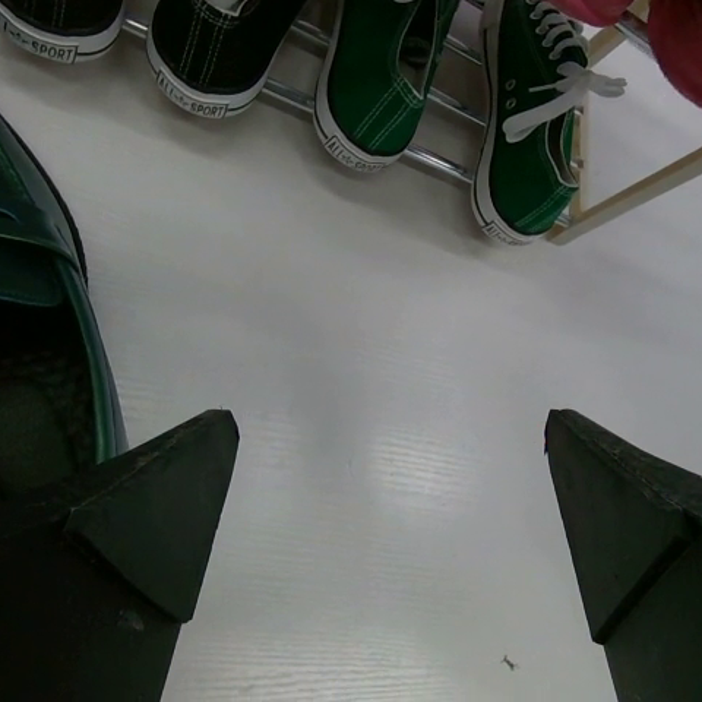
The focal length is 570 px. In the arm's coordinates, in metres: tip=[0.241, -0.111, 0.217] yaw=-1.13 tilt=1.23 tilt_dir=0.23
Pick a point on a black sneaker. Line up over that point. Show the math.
Black sneaker: at (62, 29)
Where the gripper would land: (216, 478)
Offset right in the picture ~ -0.107 m
Offset up in the picture ~ 0.205 m
Picture right, in the arm's axes = (cos(yaw), sin(yaw)) = (cos(-1.13), sin(-1.13)) = (0.427, -0.904)
Picture up, in the arm's axes = (-sin(yaw), cos(yaw)) = (0.904, 0.427)
Move = offset right * picture right + offset up * picture up = -0.107 * (0.427, -0.904) + 0.205 * (0.904, 0.427) = (0.140, 0.184) m
Target = tip + move = (0.241, -0.111) + (0.140, 0.184) = (0.381, 0.073) m
Length of the move = sqrt(0.140**2 + 0.184**2) = 0.231 m
Lined up to begin with (within 0.02 m)? 0.231 >= 0.02, so no
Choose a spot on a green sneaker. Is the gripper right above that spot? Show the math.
Green sneaker: at (373, 84)
Where the gripper would land: (216, 478)
Offset right in the picture ~ 0.048 m
Offset up in the picture ~ 0.218 m
Picture right, in the arm's axes = (cos(yaw), sin(yaw)) = (cos(-1.13), sin(-1.13)) = (0.427, -0.904)
Picture up, in the arm's axes = (-sin(yaw), cos(yaw)) = (0.904, 0.427)
Move = offset right * picture right + offset up * picture up = 0.048 * (0.427, -0.904) + 0.218 * (0.904, 0.427) = (0.218, 0.050) m
Target = tip + move = (0.241, -0.111) + (0.218, 0.050) = (0.459, -0.061) m
Length of the move = sqrt(0.218**2 + 0.050**2) = 0.224 m
Lined up (within 0.02 m)? 0.224 >= 0.02, so no
